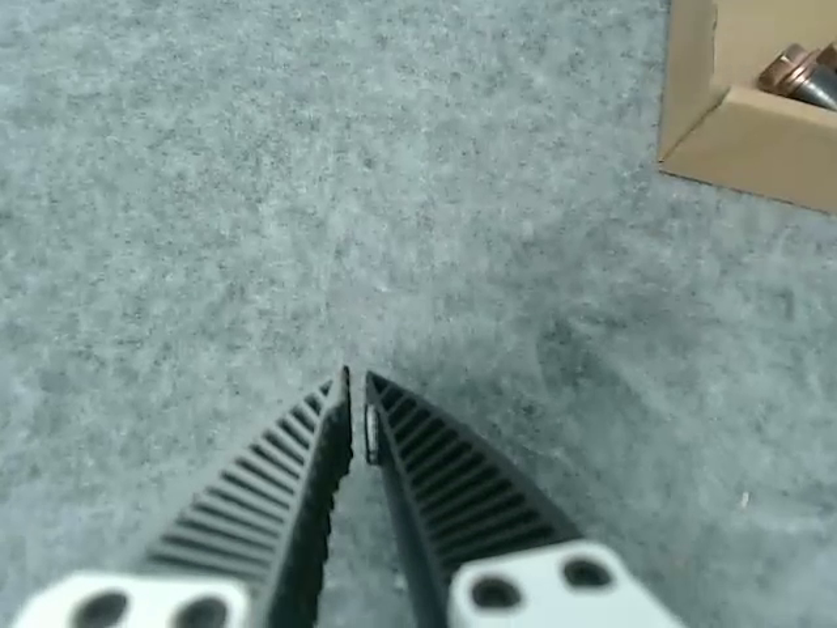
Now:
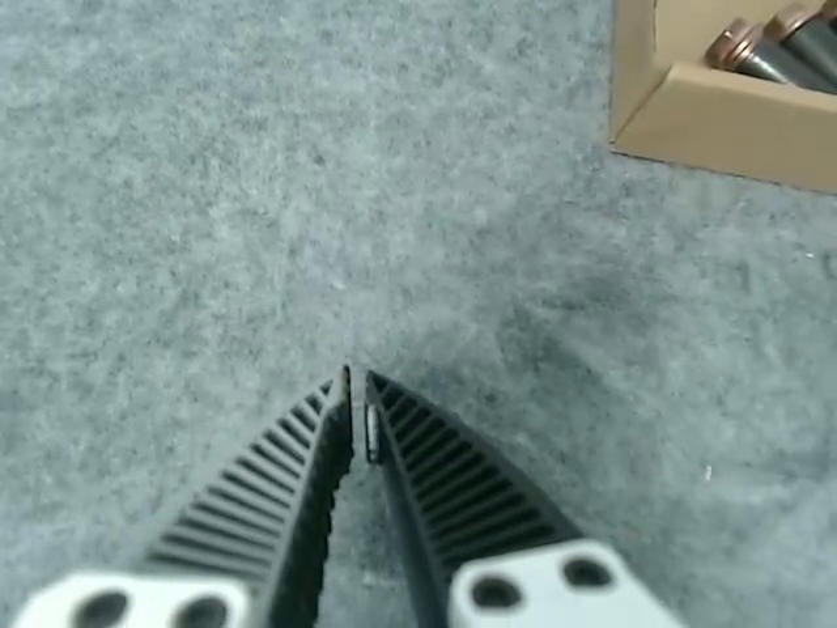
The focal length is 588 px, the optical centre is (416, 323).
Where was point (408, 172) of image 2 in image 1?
[456, 180]
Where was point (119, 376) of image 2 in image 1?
[164, 364]
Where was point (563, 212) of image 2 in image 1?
[608, 229]
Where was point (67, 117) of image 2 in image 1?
[125, 106]
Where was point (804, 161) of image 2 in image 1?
out of view
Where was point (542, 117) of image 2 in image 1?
[590, 132]
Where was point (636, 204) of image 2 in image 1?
[682, 225]
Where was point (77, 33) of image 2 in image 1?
[139, 25]
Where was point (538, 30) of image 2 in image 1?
[591, 46]
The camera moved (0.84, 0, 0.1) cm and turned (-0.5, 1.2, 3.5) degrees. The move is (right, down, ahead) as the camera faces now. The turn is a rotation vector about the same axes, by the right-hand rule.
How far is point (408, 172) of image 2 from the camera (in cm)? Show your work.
Same point in image 1: (456, 180)
Lens distortion: small
Corrected for the turn = (456, 180) rotated by (0.5, -1.2, -3.5) degrees = (435, 173)
Parallax in x = 435 - 408 = 27 px
Pixels from centre = 435 - 416 = 19 px
Depth = (focal length × move right - pixels from centre × move ahead) / parallax = (588 × 0.84 - 19 × 0.1) / 27 = (493.92 - 1.9) / 27 = 492.02 / 27 = 18.2 cm
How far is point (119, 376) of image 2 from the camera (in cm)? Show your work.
Same point in image 1: (164, 364)
Lens distortion: small
Corrected for the turn = (164, 364) rotated by (0.5, -1.2, -3.5) degrees = (152, 375)
Parallax in x = 152 - 119 = 33 px
Pixels from centre = 152 - 416 = -264 px
Depth = (focal length × move right - pixels from centre × move ahead) / parallax = (588 × 0.84 - (-264) × 0.1) / 33 = (493.92 - (-26.4)) / 33 = 520.32 / 33 = 15.8 cm
